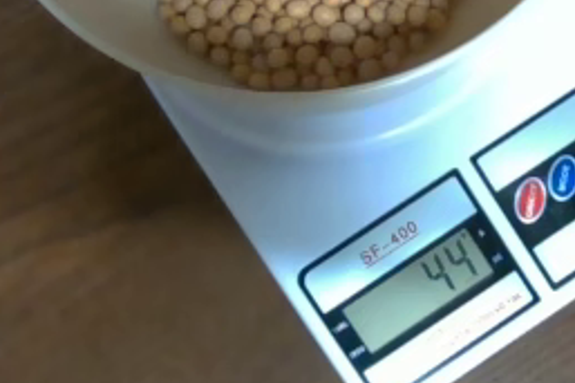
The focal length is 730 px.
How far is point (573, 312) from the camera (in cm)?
27.1
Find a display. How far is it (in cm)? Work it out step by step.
Location: (441, 274)
Edge pixels: (357, 330), (479, 250)
Apparent size = sqrt((479 - 357)^2 + (330 - 250)^2) = 146 px
Real size ≈ 5.1 cm
Depth = focal length * real size / apparent size = 730 * 5.1 / 146 = 25.5 cm
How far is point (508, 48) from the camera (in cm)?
25.4
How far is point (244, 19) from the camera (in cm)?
22.7
